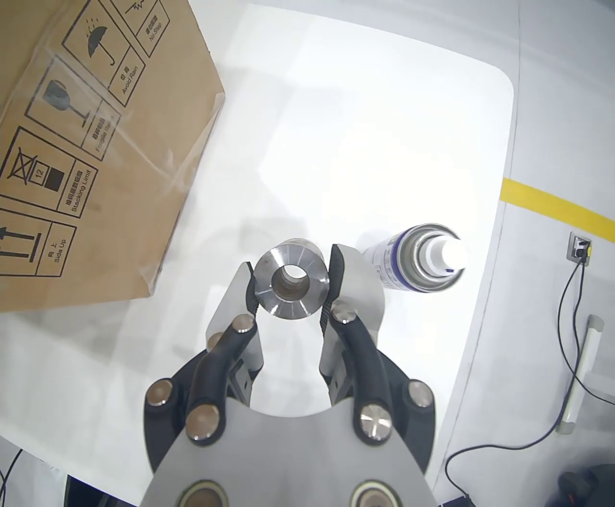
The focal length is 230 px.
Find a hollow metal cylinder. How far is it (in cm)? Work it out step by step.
Position in the image: (289, 293)
Edge pixels: (279, 244), (302, 317)
Apparent size = √((302 − 279)² + (317 − 244)²) = 77 px
Physical size ≈ 3.7 cm
Distance from the camera = focal length × physical size / apparent size = 230 × 3.7 / 77 = 11.1 cm
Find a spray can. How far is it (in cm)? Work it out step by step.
Position in the image: (425, 258)
Edge pixels: (404, 230), (433, 292)
Apparent size = √((433 − 404)² + (292 − 230)²) = 68 px
Physical size ≈ 4.2 cm
Distance from the camera = focal length × physical size / apparent size = 230 × 4.2 / 68 = 14.2 cm
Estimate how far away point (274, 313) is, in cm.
11.4
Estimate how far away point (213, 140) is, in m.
0.250
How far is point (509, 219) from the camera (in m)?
0.819
